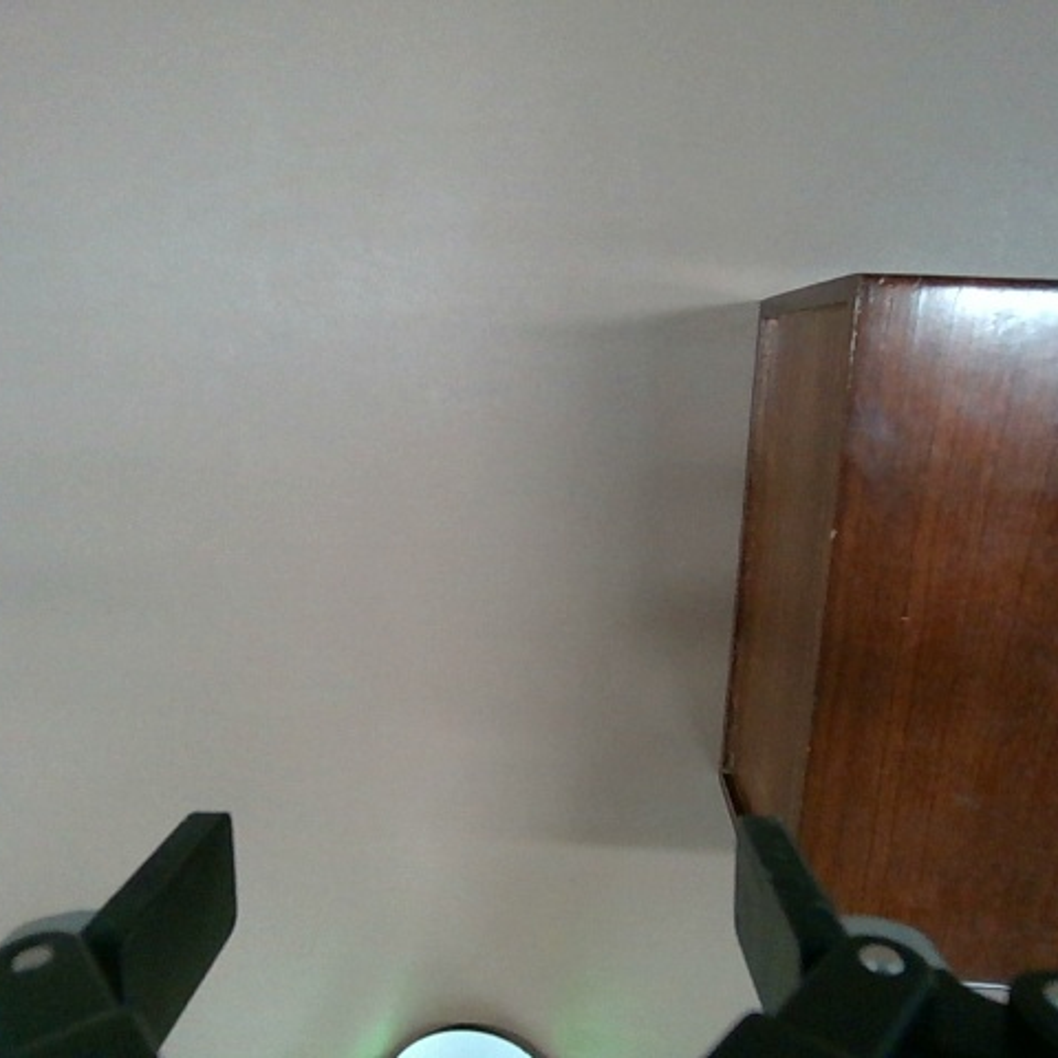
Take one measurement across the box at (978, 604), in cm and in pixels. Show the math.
Actual size ≈ 33.9 cm
Edge pixels: (978, 281), (978, 975)
Size in pixels = 975 − 281 = 694 px
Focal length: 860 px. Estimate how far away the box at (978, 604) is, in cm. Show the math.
Distance = focal length × actual size ÷ size in pixels = 860 × 33.9 ÷ 694 = 42.0 cm
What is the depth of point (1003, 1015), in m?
0.100
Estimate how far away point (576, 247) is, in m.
0.568
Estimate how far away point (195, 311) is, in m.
0.591
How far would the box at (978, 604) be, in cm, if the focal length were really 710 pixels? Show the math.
Distance = focal length × actual size ÷ size in pixels = 710 × 33.9 ÷ 694 = 34.7 cm
